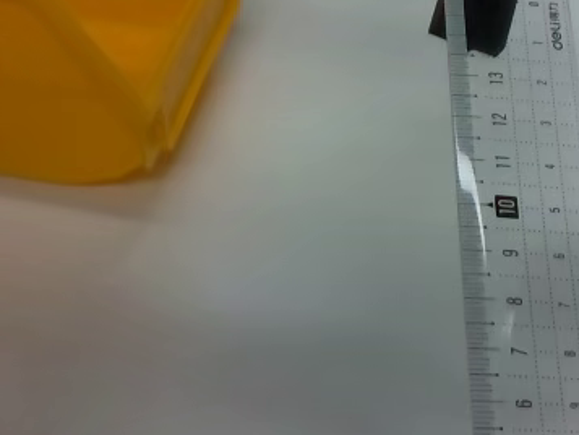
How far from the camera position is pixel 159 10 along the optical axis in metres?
0.476

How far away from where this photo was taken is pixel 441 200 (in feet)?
1.354

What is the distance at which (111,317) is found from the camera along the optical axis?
37.4 cm

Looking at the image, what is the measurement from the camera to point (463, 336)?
1.199 ft

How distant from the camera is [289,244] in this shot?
1.304 ft

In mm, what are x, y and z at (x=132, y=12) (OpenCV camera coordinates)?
(-77, -100, 481)

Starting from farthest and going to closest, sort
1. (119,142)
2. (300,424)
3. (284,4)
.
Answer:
(284,4)
(119,142)
(300,424)

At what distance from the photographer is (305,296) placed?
1.245ft

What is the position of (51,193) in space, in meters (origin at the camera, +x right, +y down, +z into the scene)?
(-0.100, -0.010, 0.418)

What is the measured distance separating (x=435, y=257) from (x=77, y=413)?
14.8cm

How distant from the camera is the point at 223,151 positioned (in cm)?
43.4

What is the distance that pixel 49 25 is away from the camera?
345 millimetres

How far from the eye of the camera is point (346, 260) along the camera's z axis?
0.391m

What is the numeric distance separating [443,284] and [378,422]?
0.217 ft

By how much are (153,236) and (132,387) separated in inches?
2.78

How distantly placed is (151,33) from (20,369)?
0.634 ft

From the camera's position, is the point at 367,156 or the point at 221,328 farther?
the point at 367,156

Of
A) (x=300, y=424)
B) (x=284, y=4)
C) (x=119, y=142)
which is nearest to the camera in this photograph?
(x=300, y=424)

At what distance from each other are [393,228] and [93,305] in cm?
12.3

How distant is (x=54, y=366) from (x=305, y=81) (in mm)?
183

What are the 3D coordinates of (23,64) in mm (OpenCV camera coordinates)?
(-98, -56, 364)

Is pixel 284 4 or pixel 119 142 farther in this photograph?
pixel 284 4

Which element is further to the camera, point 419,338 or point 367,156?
point 367,156
